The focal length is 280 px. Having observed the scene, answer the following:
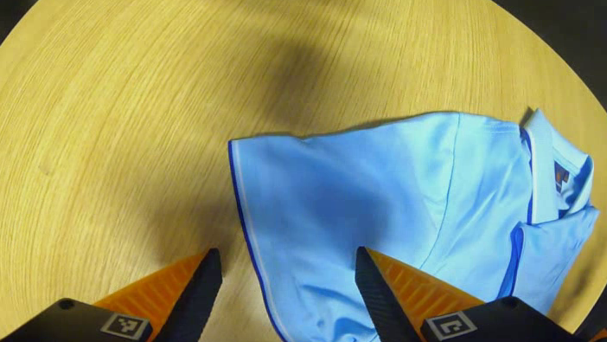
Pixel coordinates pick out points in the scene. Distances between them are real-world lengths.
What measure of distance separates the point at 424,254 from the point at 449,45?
0.650 feet

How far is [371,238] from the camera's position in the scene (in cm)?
16.4

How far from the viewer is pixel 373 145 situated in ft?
0.55

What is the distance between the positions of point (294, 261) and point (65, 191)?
0.16 meters

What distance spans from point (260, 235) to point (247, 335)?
8.1cm

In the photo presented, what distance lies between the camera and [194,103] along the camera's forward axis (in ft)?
0.52

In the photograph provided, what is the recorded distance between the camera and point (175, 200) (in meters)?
0.15

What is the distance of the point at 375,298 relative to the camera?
0.11 meters

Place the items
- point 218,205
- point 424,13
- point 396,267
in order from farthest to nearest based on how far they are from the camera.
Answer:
point 424,13 > point 218,205 > point 396,267

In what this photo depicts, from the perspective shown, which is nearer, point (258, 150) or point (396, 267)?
point (396, 267)

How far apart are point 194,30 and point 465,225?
0.26 m

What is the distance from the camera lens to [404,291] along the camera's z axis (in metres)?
0.10

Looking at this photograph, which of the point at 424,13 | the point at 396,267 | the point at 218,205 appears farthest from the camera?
the point at 424,13

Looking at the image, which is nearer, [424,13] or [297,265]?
[297,265]

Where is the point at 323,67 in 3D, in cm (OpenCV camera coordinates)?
(1.5, -8.0, 17.6)

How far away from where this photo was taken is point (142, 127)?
0.15 m

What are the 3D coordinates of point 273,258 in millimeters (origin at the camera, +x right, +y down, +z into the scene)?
(-17, 58, 153)

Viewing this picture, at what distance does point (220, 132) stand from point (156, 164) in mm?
45

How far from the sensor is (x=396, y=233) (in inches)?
6.56

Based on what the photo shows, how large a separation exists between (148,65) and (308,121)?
4.72 inches

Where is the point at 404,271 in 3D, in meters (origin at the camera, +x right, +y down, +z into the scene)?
(0.049, 0.057, 0.122)

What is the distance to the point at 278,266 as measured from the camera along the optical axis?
153mm
